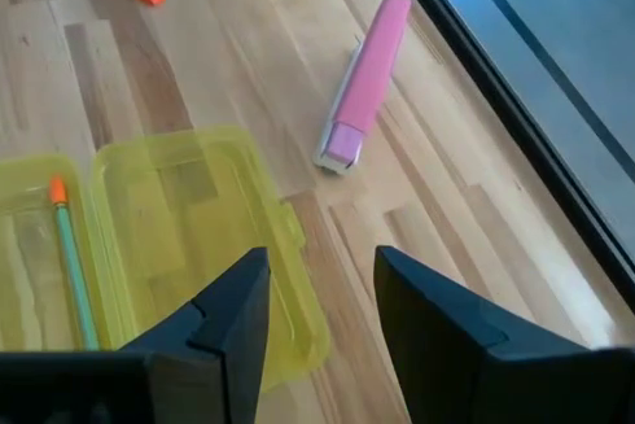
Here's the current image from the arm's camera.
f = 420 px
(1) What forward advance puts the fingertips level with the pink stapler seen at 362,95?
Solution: 28.0cm
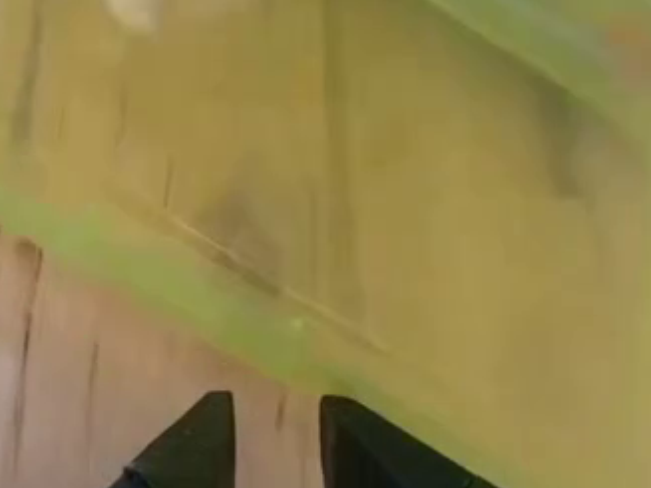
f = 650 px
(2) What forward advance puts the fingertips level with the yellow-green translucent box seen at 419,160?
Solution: 7.8cm
